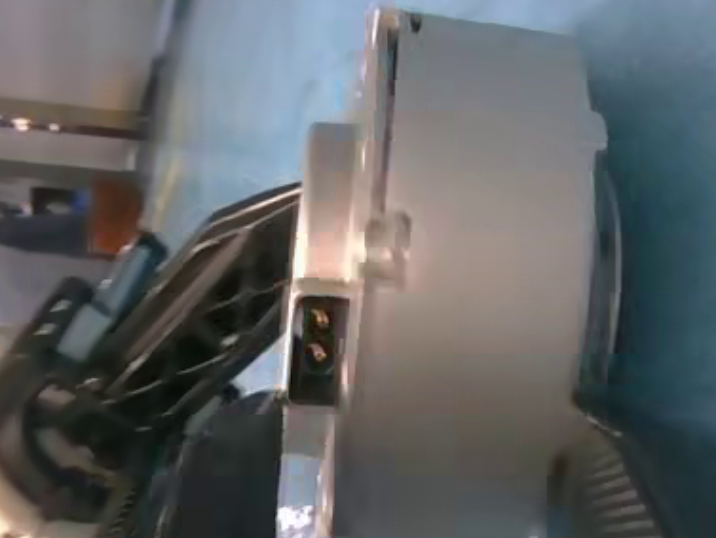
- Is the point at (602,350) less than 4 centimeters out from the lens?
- No
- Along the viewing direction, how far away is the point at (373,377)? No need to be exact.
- 9 centimeters or so.
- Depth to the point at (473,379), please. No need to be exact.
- Roughly 9 centimeters from the viewpoint.
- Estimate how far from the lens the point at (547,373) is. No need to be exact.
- 9 centimeters.
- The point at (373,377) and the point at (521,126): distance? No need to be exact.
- Close to 4 centimeters.
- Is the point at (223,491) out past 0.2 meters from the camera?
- No
